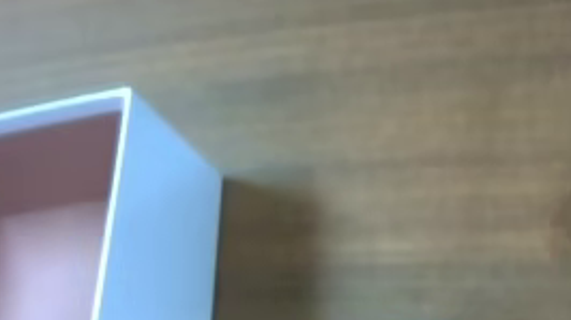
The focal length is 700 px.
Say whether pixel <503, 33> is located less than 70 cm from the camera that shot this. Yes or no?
yes
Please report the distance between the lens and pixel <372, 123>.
0.38 m
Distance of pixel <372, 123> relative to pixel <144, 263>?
0.14 m
